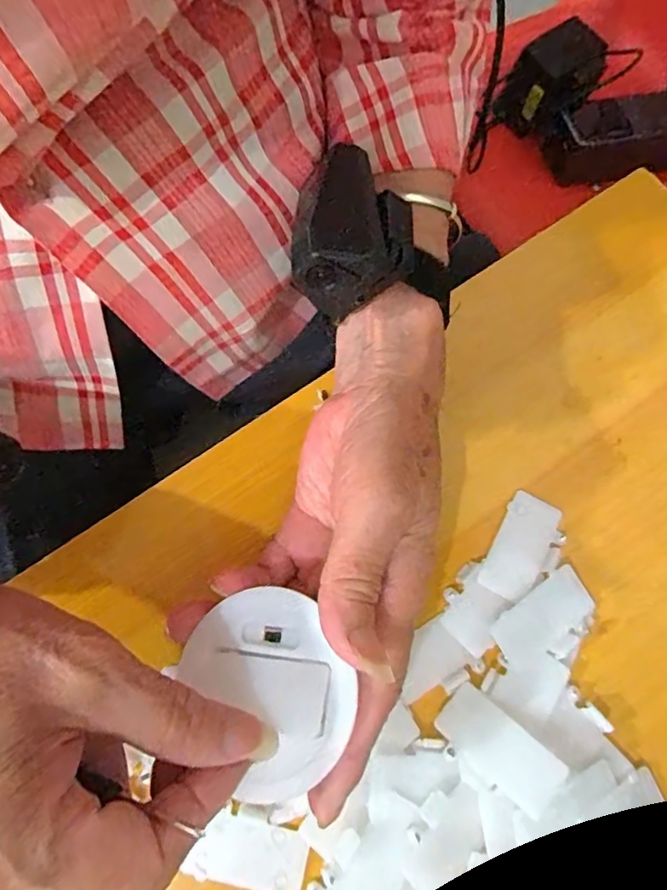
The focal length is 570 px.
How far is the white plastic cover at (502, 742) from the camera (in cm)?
22.0
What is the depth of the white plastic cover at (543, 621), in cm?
24.4
